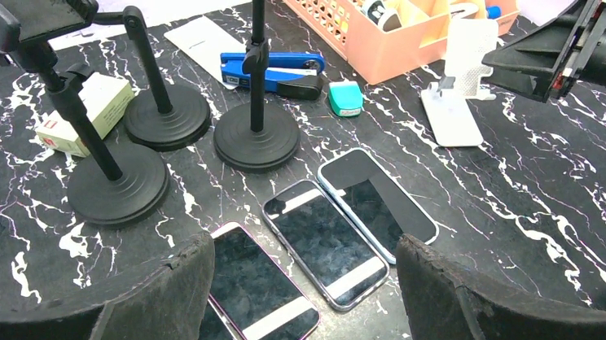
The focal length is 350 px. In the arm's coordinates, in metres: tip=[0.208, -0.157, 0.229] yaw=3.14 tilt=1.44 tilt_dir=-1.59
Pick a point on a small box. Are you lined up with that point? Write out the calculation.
Small box: at (106, 93)
Going straight down, the gripper lands at: (288, 339)
Offset right in the picture ≈ -0.240 m
Offset up in the picture ≈ 0.286 m
Picture right, in the arm's axes = (cos(yaw), sin(yaw)) = (cos(3.14), sin(3.14)) = (-1.000, 0.002)
Picture up, in the arm's axes = (-sin(yaw), cos(yaw)) = (-0.002, -1.000)
Move = offset right × picture right + offset up × picture up = -0.240 × (-1.000, 0.002) + 0.286 × (-0.002, -1.000) = (0.239, -0.286) m
Goal = tip + move = (0.208, -0.157) + (0.239, -0.286) = (0.447, -0.443) m
Distance to move = √(0.239² + (-0.286)²) = 0.373 m
Lined up (within 0.02 m)? 0.373 ≥ 0.02, so no
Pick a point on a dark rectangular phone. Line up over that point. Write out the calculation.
Dark rectangular phone: at (381, 209)
Going straight down, the gripper lands at: (288, 339)
Offset right in the picture ≈ 0.104 m
Offset up in the picture ≈ 0.143 m
Picture right, in the arm's axes = (cos(yaw), sin(yaw)) = (cos(3.14), sin(3.14)) = (-1.000, 0.002)
Picture up, in the arm's axes = (-sin(yaw), cos(yaw)) = (-0.002, -1.000)
Move = offset right × picture right + offset up × picture up = 0.104 × (-1.000, 0.002) + 0.143 × (-0.002, -1.000) = (-0.104, -0.143) m
Goal = tip + move = (0.208, -0.157) + (-0.104, -0.143) = (0.104, -0.300) m
Distance to move = √((-0.104)² + (-0.143)²) = 0.177 m
Lined up already (within 0.02 m)? 0.177 ≥ 0.02, so no
